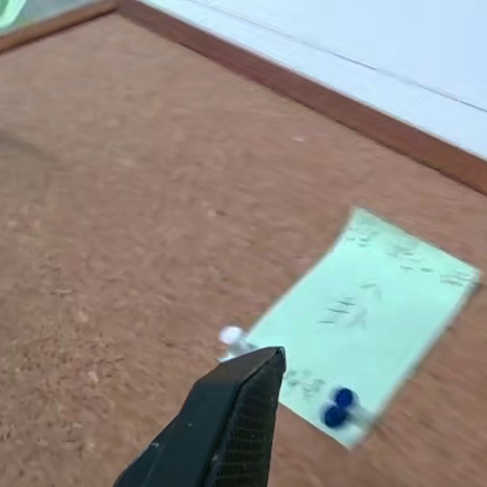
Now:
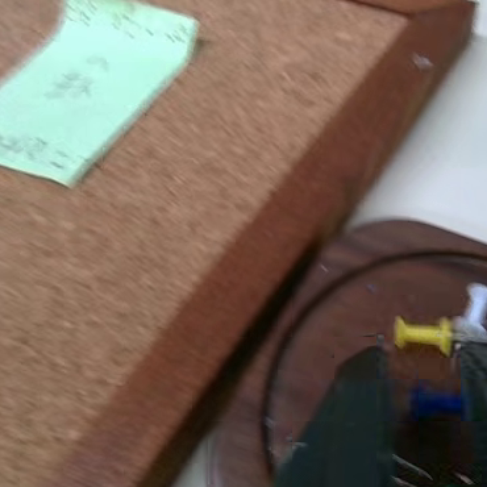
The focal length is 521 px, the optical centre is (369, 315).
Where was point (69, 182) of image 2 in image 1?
[345, 441]
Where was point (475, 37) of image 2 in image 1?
out of view
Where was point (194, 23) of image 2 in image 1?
[473, 271]
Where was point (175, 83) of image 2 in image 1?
[449, 333]
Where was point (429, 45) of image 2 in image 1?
out of view
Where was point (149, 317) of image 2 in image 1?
out of view
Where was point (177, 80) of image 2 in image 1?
[450, 330]
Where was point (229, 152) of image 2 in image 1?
out of view
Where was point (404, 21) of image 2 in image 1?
out of view
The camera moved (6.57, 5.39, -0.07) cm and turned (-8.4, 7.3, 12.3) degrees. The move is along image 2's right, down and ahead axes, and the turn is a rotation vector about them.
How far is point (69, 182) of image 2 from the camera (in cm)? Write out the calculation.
Same point in image 1: (345, 441)
Lens distortion: small
Without the rotation = (345, 441) rotated by (8.4, -7.3, -12.3) degrees = (299, 373)
Shift in x = 299 - 69 = 230 px
Pixels from centre = 299 - 369 = -70 px
Depth = (focal length · move right - pixels from centre · move ahead) / shift = (521 · 6.57 - (-70) · (-0.07)) / 230 = (3422.97 - 4.9) / 230 = 3418.07 / 230 = 14.9 cm
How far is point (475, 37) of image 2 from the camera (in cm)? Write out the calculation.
Same point in image 1: out of view, so can't triangulate
Depth by eye ≈ 18.9 cm
